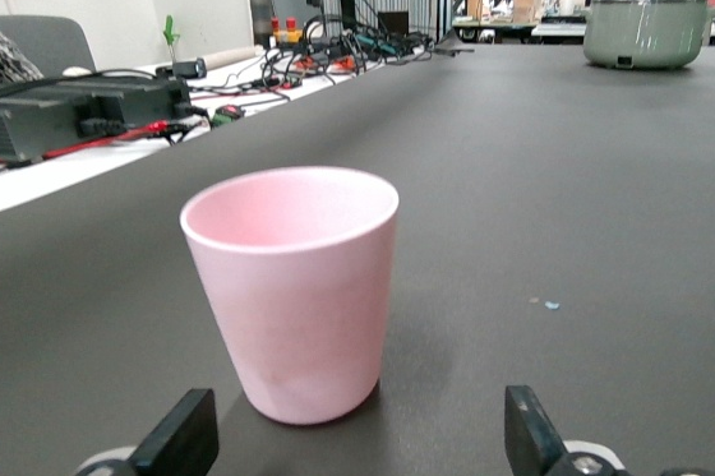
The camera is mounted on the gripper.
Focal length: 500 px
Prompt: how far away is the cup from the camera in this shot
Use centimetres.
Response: 15.2 cm

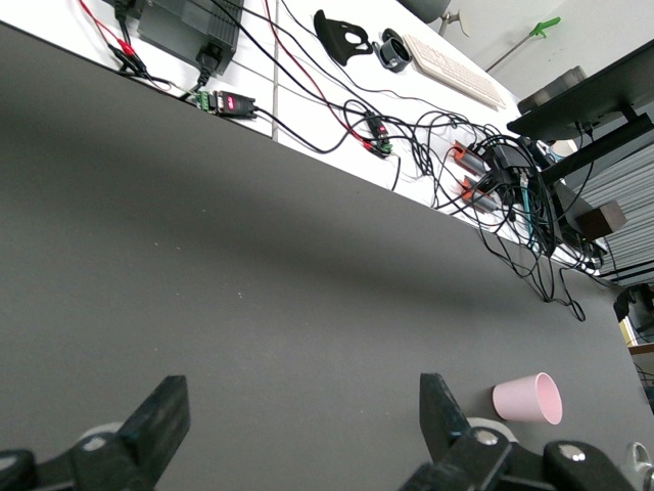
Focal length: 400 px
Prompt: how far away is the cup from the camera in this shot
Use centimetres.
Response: 61.6 cm

